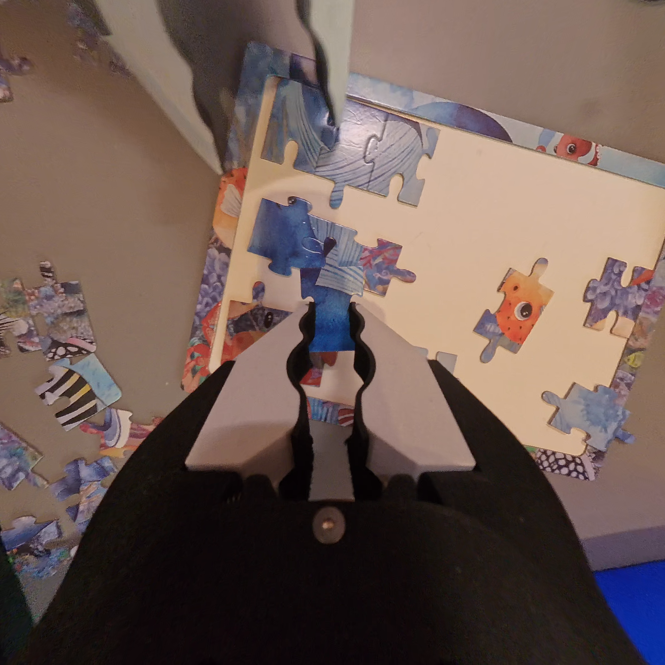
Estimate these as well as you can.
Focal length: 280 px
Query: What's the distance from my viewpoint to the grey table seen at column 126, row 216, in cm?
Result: approx. 17.3 centimetres
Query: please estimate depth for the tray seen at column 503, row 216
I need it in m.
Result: approx. 0.180 metres
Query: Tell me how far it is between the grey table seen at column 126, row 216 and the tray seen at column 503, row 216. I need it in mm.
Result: approx. 238 millimetres
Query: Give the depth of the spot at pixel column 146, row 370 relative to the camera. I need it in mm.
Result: approx. 186 millimetres
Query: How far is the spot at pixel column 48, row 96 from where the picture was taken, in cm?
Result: approx. 16.3 centimetres
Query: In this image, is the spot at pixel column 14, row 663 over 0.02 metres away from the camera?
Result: yes
